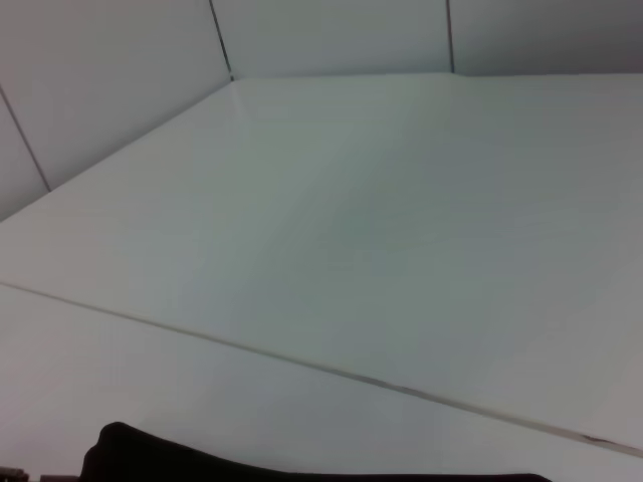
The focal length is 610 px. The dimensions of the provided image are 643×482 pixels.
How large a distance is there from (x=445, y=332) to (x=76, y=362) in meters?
0.289

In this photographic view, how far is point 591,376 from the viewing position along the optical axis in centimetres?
37.0

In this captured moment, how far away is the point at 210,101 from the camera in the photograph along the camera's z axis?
1.023 metres

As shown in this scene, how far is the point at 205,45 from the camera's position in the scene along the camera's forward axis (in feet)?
3.361

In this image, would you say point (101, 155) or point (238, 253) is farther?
point (101, 155)

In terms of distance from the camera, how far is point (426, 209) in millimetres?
579

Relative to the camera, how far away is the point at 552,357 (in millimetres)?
389

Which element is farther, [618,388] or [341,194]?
[341,194]

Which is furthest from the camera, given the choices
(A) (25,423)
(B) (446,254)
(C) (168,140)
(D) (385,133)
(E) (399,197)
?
(C) (168,140)

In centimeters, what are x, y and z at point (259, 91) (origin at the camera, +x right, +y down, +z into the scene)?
(-11.2, -24.9, 100.7)

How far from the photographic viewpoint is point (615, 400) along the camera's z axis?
1.155 ft

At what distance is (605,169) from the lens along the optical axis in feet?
1.890

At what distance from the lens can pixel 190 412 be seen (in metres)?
0.411

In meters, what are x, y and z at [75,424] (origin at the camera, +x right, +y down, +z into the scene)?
(-0.174, 0.126, 0.425)

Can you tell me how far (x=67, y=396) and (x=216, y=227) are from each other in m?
0.237

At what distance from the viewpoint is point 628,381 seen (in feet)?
1.187

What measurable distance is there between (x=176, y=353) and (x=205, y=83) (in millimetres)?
682

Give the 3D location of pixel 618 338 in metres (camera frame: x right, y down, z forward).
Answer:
(0.185, 0.061, 0.392)

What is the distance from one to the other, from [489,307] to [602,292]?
78 mm

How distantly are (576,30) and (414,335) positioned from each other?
548mm

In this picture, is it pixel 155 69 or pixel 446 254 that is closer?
pixel 446 254

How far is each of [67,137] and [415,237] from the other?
0.557 m

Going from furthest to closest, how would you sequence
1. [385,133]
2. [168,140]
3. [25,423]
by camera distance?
1. [168,140]
2. [385,133]
3. [25,423]
